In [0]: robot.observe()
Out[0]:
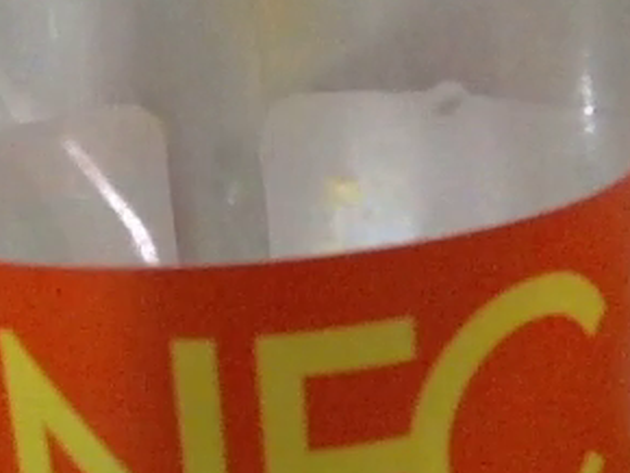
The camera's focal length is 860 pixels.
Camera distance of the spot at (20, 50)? approx. 9.2 centimetres
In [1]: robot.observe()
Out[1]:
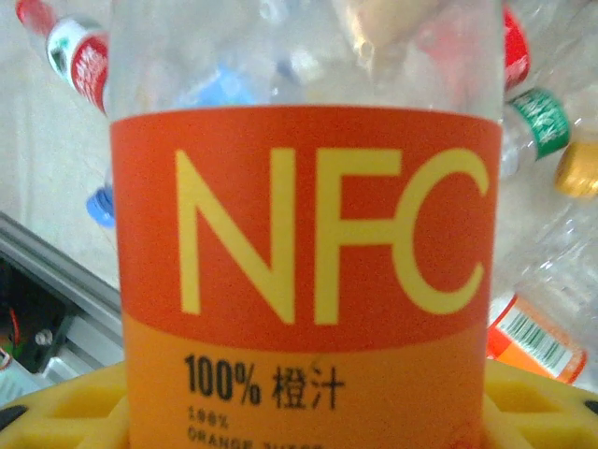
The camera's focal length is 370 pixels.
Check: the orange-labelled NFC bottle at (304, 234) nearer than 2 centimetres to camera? no
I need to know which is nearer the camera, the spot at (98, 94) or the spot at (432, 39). the spot at (432, 39)
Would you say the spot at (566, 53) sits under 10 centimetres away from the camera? no
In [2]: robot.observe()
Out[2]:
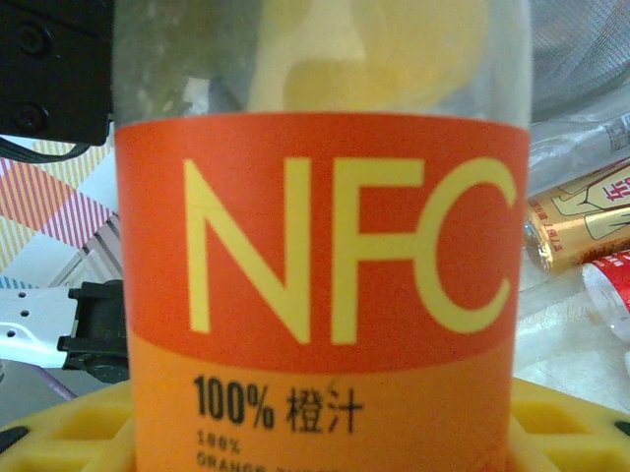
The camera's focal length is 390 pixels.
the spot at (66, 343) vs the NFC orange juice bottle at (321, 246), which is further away the spot at (66, 343)
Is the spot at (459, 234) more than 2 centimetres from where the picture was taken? yes
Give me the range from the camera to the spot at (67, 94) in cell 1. approx. 38.8 centimetres
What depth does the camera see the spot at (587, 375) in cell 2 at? approx. 29.4 centimetres
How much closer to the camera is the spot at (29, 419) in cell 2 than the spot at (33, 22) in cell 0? 2.5 centimetres
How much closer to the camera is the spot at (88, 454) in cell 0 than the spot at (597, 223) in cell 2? 22.8 centimetres
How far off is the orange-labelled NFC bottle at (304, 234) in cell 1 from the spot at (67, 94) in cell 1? approx. 44.6 centimetres
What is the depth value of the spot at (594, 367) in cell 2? approx. 29.4 centimetres
